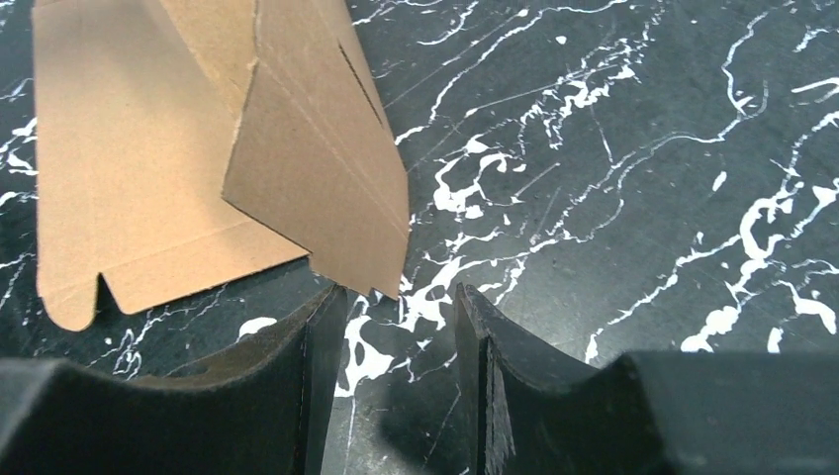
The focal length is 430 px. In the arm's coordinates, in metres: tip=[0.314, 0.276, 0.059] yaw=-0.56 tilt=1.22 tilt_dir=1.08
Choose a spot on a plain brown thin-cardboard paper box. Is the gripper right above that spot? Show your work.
Plain brown thin-cardboard paper box: at (205, 96)
Where the gripper would land: (419, 314)
Offset right in the picture ≈ -0.119 m
Offset up in the picture ≈ 0.124 m
Picture right, in the arm's axes = (cos(yaw), sin(yaw)) = (cos(-0.56), sin(-0.56)) = (0.847, -0.531)
Picture up, in the arm's axes = (-sin(yaw), cos(yaw)) = (0.531, 0.847)
Move = offset right × picture right + offset up × picture up = -0.119 × (0.847, -0.531) + 0.124 × (0.531, 0.847) = (-0.035, 0.168) m
Goal = tip + move = (0.314, 0.276) + (-0.035, 0.168) = (0.279, 0.444) m
Distance to move = √((-0.035)² + 0.168²) = 0.172 m
Lined up (within 0.02 m)? 0.172 ≥ 0.02, so no
